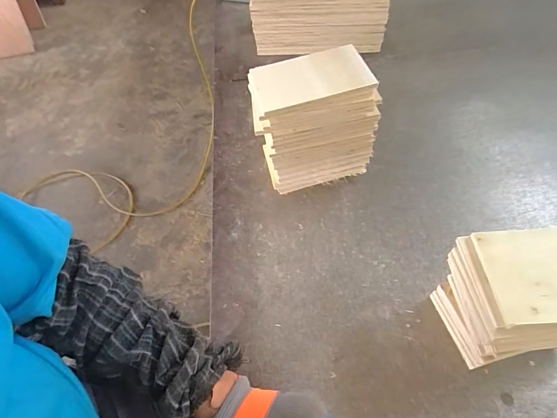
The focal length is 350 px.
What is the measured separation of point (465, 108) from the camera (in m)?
0.830

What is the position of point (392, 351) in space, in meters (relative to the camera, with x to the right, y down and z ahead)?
(0.173, 0.216, 0.524)

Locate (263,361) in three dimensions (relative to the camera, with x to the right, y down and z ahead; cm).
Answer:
(-2.3, 23.6, 53.6)

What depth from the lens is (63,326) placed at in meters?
0.335

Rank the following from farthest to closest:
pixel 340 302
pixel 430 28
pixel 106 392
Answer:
pixel 430 28 > pixel 340 302 > pixel 106 392

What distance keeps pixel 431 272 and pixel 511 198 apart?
0.245 m

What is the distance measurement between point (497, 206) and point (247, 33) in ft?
2.834

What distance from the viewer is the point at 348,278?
1.960 feet

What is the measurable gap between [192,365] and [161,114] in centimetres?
192.1

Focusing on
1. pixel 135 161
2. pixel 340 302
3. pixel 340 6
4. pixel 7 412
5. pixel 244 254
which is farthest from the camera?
pixel 135 161

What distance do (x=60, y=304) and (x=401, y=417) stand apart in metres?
0.453

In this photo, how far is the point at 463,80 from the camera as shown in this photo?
34.90 inches

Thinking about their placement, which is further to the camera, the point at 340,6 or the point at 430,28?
the point at 430,28

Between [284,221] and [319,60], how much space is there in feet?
0.967

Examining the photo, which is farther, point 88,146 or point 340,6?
point 88,146

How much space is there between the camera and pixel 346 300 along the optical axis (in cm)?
57.4

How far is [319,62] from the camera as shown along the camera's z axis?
0.577 metres

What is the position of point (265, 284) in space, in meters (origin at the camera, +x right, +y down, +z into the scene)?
(-0.023, 0.133, 0.606)

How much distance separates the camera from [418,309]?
0.554m

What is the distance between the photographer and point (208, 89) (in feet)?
6.617

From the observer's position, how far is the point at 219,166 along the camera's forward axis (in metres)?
0.780

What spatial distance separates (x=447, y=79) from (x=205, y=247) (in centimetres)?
112.4

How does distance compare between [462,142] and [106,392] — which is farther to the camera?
[462,142]
